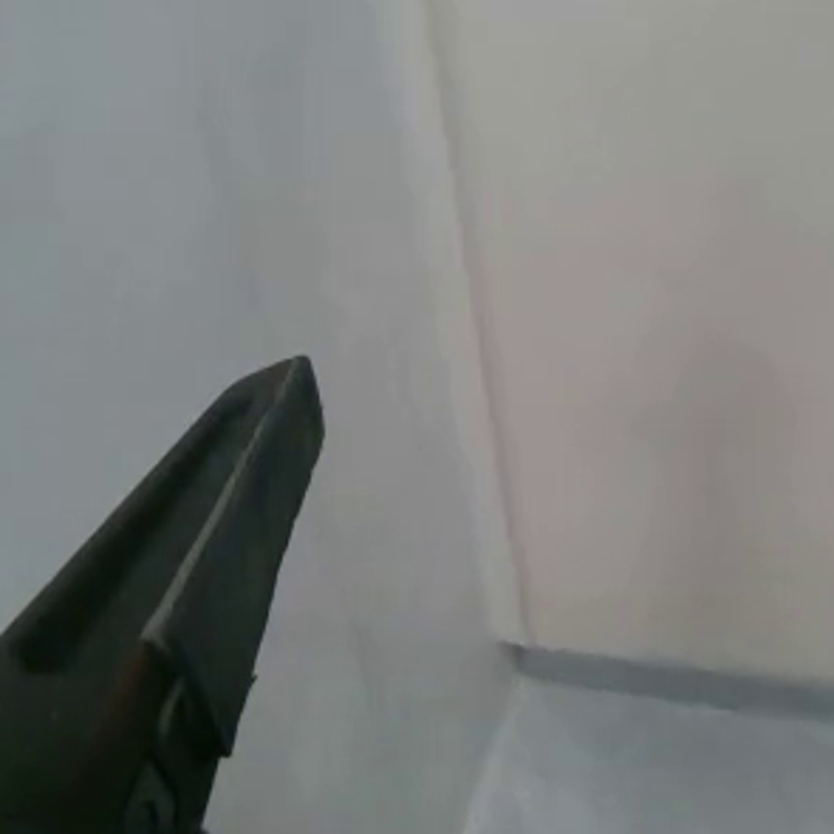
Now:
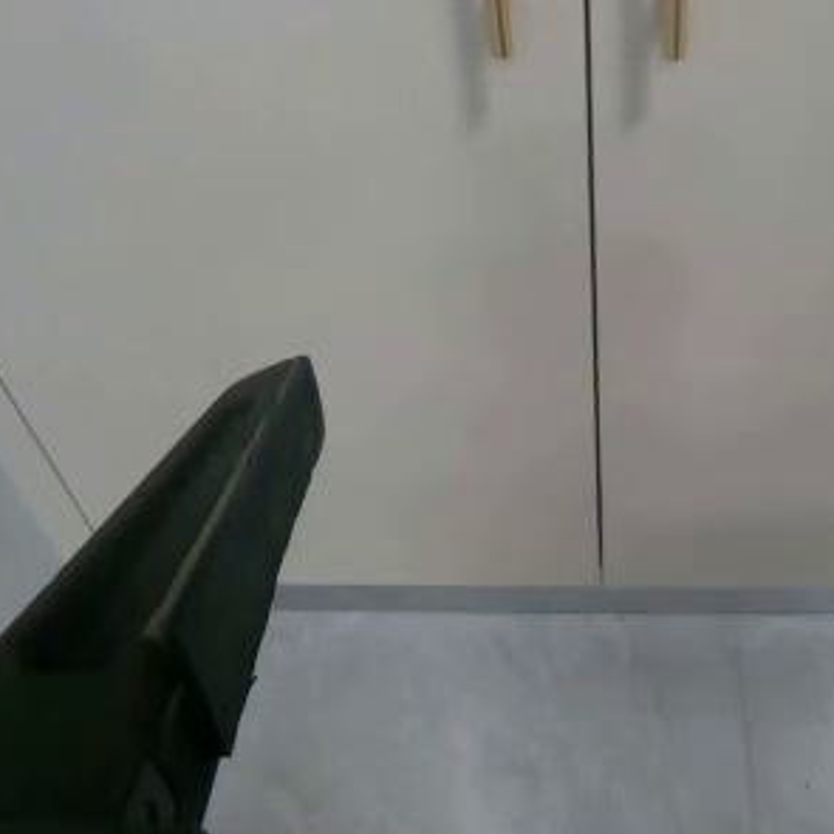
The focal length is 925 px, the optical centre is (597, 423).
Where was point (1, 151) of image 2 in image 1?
[587, 292]
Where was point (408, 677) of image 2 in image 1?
[761, 773]
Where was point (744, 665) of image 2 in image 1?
out of view
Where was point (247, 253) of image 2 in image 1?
[746, 379]
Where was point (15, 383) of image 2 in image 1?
[520, 470]
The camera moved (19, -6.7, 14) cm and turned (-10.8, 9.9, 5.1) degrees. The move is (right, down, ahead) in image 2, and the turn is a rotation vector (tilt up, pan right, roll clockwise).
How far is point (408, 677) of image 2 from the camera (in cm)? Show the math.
Match in image 1: (761, 773)
Lens distortion: small
With the camera's turn undone = (761, 773) rotated by (10.8, -9.9, -5.1) degrees = (616, 573)
Parallax in x = 616 - 408 = 208 px
Pixels from centre = 616 - 597 = 19 px
Depth = (focal length * move right - pixels from centre * move ahead) / parallax = (925 * 19 - 19 * 14) / 208 = (17575 - 266) / 208 = 17309 / 208 = 83.2 cm
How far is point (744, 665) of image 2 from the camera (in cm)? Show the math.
Match in image 1: out of view, so can't triangulate
Depth: about 82.3 cm
